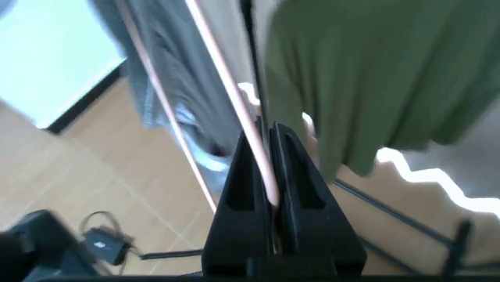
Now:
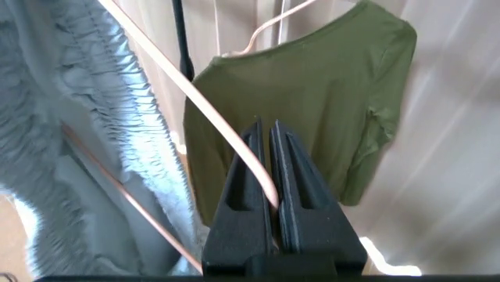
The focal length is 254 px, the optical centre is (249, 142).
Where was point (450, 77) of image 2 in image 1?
out of view
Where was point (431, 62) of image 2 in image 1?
out of view
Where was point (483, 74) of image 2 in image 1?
out of view
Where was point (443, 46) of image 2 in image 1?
out of view
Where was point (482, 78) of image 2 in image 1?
out of view
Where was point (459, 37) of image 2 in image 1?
out of view
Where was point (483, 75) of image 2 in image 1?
out of view
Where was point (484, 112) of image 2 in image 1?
out of view
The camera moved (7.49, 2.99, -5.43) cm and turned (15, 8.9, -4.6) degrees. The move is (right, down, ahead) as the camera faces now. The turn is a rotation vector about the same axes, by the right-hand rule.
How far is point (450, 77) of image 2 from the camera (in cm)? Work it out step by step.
In image 1: out of view, so can't triangulate
Depth by eye ~ 52.9 cm
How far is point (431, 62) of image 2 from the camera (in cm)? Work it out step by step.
In image 1: out of view, so can't triangulate
Depth by eye ~ 52.7 cm
